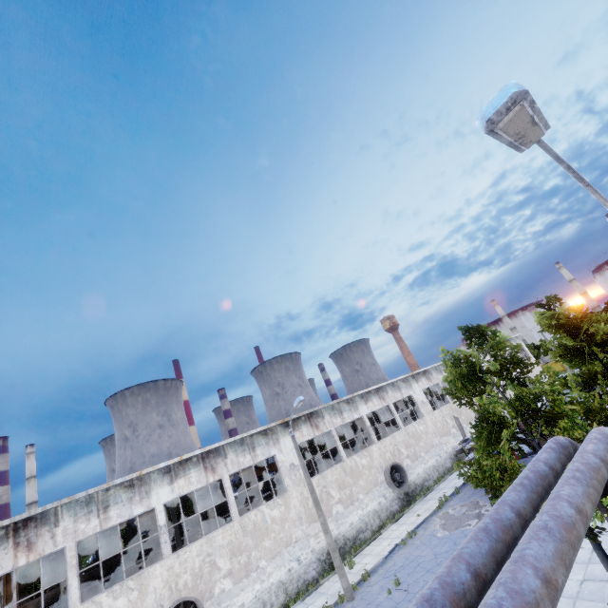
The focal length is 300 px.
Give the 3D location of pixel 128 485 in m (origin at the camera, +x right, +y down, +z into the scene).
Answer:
(-10.05, 10.44, 17.44)

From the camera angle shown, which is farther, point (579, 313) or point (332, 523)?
point (332, 523)

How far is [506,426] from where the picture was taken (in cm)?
1077

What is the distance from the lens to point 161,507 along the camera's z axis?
17.6m

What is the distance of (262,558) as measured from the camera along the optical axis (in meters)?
18.8

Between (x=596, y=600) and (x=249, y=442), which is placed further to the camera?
(x=249, y=442)

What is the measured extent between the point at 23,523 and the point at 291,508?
14.7m

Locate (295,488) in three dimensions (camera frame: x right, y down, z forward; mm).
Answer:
(-584, 13372, 22000)

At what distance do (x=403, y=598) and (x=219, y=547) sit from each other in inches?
408

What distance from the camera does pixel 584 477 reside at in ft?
19.2

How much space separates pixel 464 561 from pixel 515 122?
624 centimetres

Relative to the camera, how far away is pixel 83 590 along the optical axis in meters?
25.3

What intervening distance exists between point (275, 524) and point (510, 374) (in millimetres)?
17908

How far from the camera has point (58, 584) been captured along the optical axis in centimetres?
3072

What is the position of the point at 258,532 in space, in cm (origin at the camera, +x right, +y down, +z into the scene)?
(-288, 1457, 1939)

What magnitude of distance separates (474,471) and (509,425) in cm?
300

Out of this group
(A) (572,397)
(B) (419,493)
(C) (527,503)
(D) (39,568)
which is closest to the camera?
(C) (527,503)

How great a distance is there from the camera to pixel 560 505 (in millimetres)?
5125

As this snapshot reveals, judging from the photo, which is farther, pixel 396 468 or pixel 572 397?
pixel 396 468

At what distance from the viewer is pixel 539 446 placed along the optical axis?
1002 centimetres

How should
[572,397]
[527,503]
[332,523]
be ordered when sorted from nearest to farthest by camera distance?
[527,503]
[572,397]
[332,523]

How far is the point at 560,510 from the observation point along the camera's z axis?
502 cm

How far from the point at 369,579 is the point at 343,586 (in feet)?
6.48
